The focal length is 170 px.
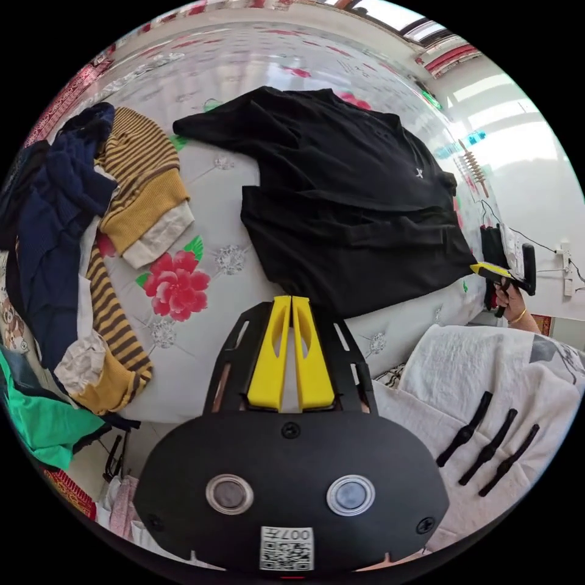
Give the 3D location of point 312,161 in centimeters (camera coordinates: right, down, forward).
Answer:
(2.7, -20.2, 20.6)

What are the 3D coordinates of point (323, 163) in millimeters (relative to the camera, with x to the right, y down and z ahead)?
(44, -203, 211)

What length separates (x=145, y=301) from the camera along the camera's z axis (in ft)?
0.540

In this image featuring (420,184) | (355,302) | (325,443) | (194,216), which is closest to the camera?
(325,443)

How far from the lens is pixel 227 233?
0.630ft

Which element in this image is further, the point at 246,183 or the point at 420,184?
the point at 420,184

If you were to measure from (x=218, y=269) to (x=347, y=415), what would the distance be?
194 millimetres

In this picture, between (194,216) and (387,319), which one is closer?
(194,216)

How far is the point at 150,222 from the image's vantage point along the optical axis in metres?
0.151

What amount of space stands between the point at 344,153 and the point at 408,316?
313 mm

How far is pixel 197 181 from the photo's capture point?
17.5 centimetres

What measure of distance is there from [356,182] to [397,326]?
256mm

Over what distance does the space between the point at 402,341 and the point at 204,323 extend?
329 millimetres

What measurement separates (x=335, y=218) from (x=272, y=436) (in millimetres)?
248

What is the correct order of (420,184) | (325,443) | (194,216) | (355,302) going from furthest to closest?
(420,184) > (355,302) > (194,216) > (325,443)

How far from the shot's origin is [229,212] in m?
0.191

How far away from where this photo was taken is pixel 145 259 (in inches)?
6.06

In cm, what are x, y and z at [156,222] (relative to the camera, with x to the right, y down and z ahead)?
(-16.6, -9.0, 15.5)

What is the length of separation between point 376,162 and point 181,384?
47.9 centimetres

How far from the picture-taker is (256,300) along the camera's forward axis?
0.205 m

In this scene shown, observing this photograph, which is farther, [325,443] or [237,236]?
[237,236]

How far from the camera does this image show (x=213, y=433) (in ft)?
0.139

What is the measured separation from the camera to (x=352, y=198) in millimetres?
228
